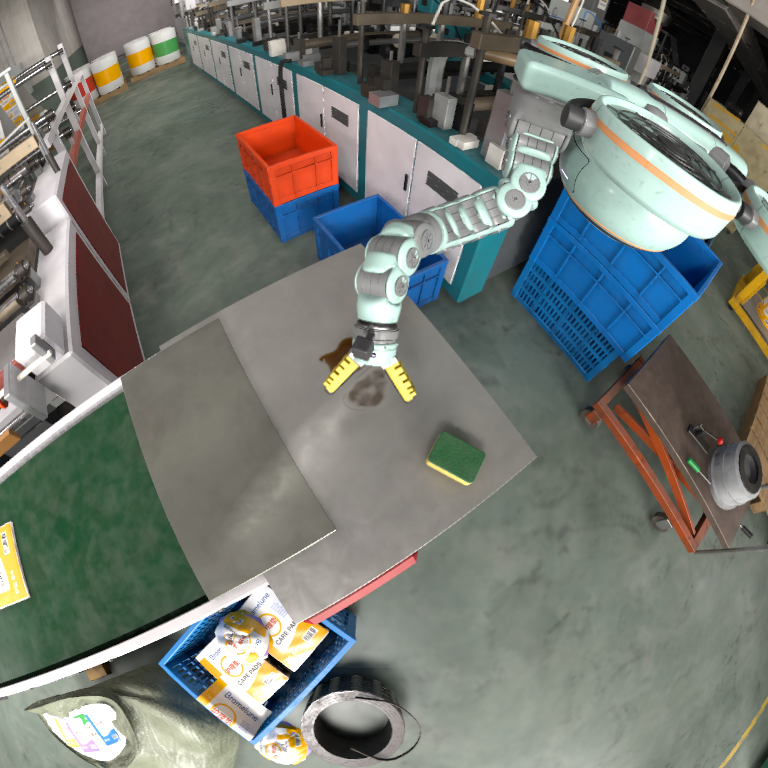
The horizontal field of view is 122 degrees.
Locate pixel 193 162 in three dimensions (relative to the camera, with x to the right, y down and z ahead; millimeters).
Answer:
(-1626, -1890, 2388)

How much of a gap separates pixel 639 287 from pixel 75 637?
2.05m

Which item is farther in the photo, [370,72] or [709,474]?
[370,72]

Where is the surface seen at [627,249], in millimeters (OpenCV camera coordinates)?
(930, -514, 1099)

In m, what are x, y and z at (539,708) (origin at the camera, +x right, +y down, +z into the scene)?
(0.689, 1.438, 1.037)

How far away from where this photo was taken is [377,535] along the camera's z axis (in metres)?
0.60

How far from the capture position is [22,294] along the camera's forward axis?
77.9 centimetres

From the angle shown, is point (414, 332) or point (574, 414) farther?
point (574, 414)

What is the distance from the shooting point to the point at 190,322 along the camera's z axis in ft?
5.65

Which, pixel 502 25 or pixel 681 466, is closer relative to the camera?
pixel 681 466

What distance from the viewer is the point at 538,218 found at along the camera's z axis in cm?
155.1

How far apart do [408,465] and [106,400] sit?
28.71 inches

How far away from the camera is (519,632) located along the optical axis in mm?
1205

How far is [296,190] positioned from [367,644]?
2.18 meters

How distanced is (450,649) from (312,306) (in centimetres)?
137.4

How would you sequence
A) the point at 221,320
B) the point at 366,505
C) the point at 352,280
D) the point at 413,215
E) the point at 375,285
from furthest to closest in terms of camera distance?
1. the point at 352,280
2. the point at 221,320
3. the point at 366,505
4. the point at 413,215
5. the point at 375,285

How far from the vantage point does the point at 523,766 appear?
0.89 m

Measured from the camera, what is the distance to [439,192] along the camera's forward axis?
142.2 centimetres

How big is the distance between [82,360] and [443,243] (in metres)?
1.10

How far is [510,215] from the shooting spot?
605mm

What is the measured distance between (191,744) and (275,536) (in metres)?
1.13

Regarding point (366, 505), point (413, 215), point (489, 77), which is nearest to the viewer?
point (413, 215)

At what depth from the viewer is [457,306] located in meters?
1.85
